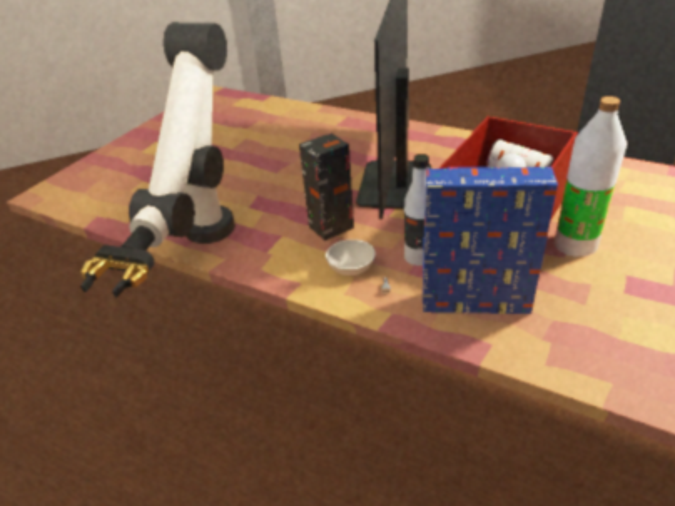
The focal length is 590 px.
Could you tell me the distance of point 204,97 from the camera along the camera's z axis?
1.232 meters

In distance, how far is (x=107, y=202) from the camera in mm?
1510

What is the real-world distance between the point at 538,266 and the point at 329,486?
3.584ft

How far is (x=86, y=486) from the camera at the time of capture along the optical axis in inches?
72.00

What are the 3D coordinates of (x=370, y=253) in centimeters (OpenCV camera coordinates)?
(6.8, 0.0, 122.8)

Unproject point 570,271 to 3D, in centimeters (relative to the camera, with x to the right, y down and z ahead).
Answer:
(46.4, 3.7, 117.2)

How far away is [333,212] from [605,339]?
59.5 cm

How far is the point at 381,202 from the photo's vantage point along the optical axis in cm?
118.1

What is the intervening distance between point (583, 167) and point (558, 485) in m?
1.076

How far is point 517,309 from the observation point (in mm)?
1078

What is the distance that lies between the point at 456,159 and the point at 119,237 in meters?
0.786

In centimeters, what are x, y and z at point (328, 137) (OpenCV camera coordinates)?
(-1.8, -23.9, 124.6)

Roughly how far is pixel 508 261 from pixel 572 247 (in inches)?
10.31

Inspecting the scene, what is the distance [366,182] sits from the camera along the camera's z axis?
4.855 feet

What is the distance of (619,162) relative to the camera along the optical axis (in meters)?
1.090

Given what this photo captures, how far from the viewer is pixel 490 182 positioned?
3.071 feet

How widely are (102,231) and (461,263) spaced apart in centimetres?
86.5

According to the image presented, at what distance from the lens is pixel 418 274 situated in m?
1.196
